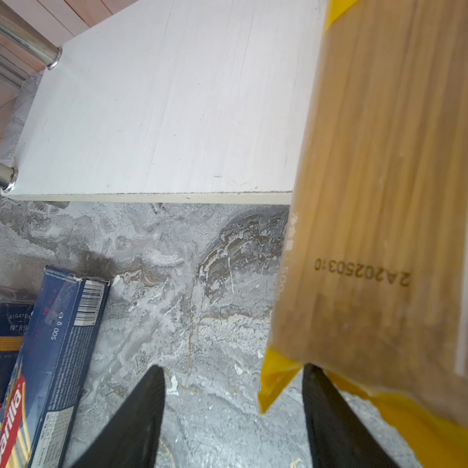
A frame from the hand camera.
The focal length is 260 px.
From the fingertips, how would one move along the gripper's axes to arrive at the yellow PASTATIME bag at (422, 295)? Roughly 2.1 inches to the right, 1.5 inches up and 0.1 inches back.
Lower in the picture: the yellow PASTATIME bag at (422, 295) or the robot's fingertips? The robot's fingertips are lower in the picture.
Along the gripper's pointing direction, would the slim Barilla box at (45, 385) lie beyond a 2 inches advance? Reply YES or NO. YES
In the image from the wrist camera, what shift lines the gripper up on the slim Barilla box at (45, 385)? 6.6 inches to the left and 5.1 inches down, then it's aligned.
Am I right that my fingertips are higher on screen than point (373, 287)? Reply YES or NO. NO.
